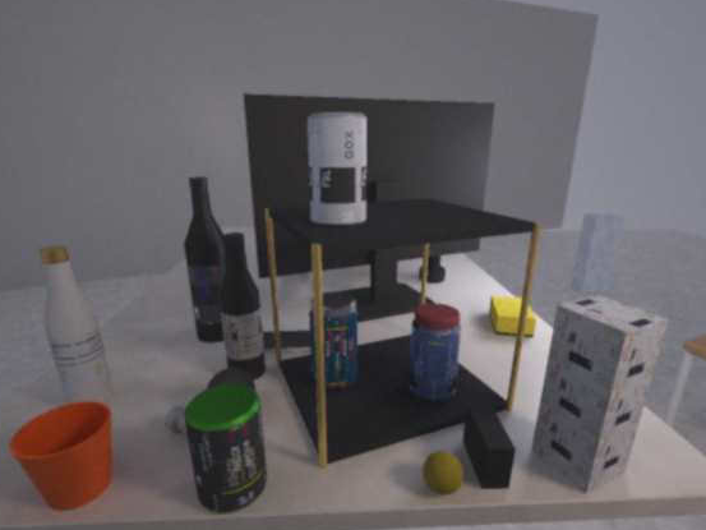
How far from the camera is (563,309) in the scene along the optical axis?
42.1 cm

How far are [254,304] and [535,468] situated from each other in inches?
16.79

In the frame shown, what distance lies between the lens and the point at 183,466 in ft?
1.498

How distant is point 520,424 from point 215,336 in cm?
53.6

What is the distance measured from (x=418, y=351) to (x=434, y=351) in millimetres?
25

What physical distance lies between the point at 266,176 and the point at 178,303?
15.71 inches

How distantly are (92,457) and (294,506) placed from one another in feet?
0.695

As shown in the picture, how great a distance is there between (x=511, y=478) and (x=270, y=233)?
0.445 metres

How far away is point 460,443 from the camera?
49.4 centimetres

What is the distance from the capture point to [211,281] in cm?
71.4

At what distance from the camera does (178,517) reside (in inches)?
15.49

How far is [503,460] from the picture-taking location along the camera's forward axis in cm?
41.7

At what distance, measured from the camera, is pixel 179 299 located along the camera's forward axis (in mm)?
957

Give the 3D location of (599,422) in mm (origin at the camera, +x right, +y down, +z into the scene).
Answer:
(248, 159, 399)

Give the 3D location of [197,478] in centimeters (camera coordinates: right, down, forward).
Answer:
(-15.7, 21.5, 39.2)

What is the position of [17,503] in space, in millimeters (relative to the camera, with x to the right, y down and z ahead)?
(-355, 252, 407)

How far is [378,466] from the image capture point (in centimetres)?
45.8

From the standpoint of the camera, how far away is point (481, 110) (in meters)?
0.903
